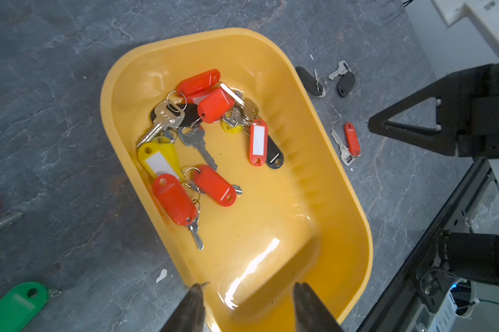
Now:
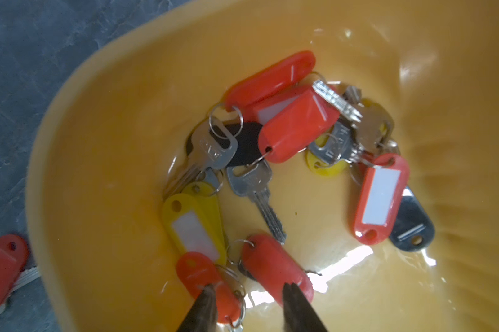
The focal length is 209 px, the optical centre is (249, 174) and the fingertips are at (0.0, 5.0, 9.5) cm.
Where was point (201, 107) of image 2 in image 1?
[161, 93]
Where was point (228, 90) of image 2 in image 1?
[178, 84]
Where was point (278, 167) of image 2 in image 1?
[208, 129]
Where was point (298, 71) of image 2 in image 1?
[212, 79]
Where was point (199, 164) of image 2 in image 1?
[162, 125]
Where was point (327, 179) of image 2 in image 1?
[234, 135]
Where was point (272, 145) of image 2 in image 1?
[205, 112]
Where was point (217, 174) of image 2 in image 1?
[172, 133]
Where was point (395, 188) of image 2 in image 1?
[264, 135]
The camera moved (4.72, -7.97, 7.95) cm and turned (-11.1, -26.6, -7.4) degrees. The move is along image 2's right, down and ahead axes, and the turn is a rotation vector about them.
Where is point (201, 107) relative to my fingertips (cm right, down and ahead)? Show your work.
Same point in image 1: (161, 93)
Lens distortion: small
With the camera's turn undone = (161, 93) rotated by (11.1, 26.6, 7.4) degrees = (273, 45)
Shift in x = 273 - 201 = 72 px
Pixels from centre = 273 - 249 = 24 px
Depth = (focal length * move right - pixels from centre * move ahead) / shift = (209 * 4.72 - 24 * 7.95) / 72 = (986.48 - 190.8) / 72 = 795.68 / 72 = 11.1 cm
Right of the camera: about -2.5 cm
Down from the camera: about -3.3 cm
From the fingertips = (right, down, depth) - fingertips = (-2.5, -3.3, 11.1) - (0.0, 5.0, 9.5) = (-2.5, -8.3, 1.6) cm
Would the fingertips close on that exact spot? no
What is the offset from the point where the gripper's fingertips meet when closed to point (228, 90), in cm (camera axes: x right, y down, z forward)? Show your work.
Same point in image 1: (178, 84)
Lens distortion: small
With the camera's turn undone = (178, 84) rotated by (11.1, 26.6, 7.4) degrees = (291, 32)
Shift in x = 291 - 228 = 63 px
Pixels from centre = 291 - 249 = 42 px
Depth = (focal length * move right - pixels from centre * move ahead) / shift = (209 * 4.72 - 42 * 7.95) / 63 = (986.48 - 333.9) / 63 = 652.58 / 63 = 10.4 cm
Right of the camera: about -1.0 cm
Down from the camera: about -3.9 cm
From the fingertips = (right, down, depth) - fingertips = (-1.0, -3.9, 10.4) - (0.0, 5.0, 9.5) = (-1.0, -8.9, 0.9) cm
Would the fingertips close on that exact spot? no
